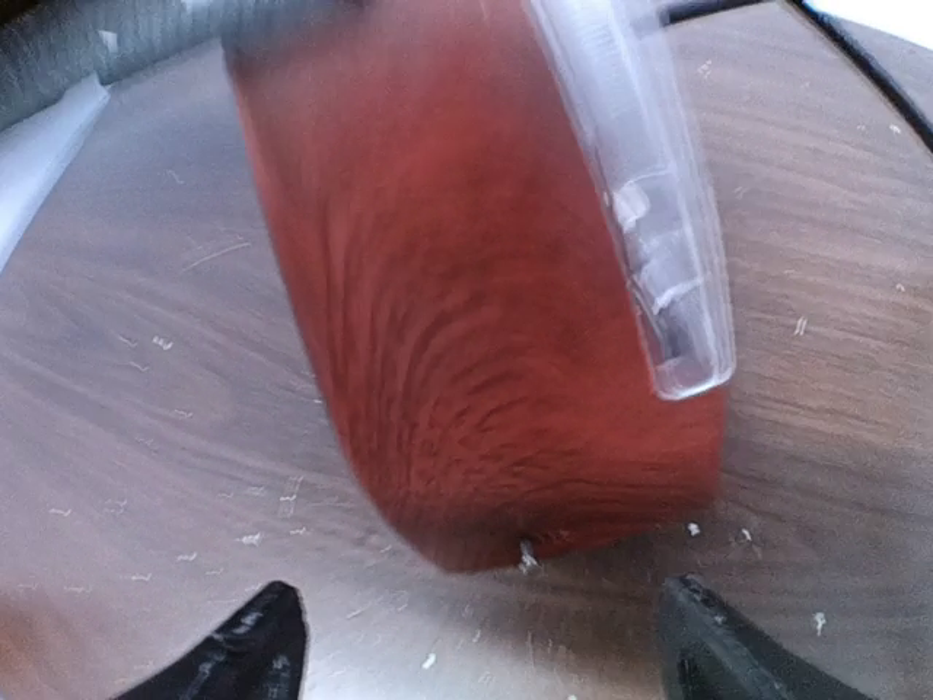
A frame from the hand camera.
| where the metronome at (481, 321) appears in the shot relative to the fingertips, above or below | above |
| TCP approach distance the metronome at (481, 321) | 1.2 cm |
